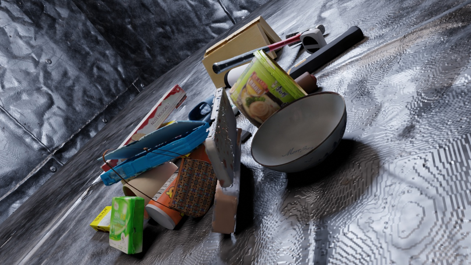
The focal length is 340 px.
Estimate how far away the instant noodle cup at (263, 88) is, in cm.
60.5
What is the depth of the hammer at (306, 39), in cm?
92.4
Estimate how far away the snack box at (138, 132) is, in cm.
84.0
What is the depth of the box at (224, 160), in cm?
51.8
